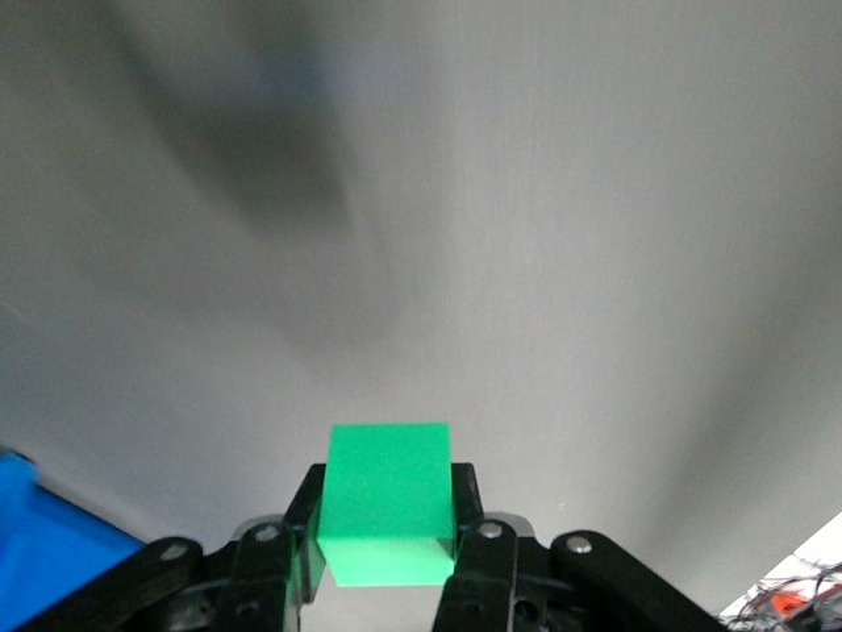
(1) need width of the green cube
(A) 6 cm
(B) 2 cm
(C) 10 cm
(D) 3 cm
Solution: (D) 3 cm
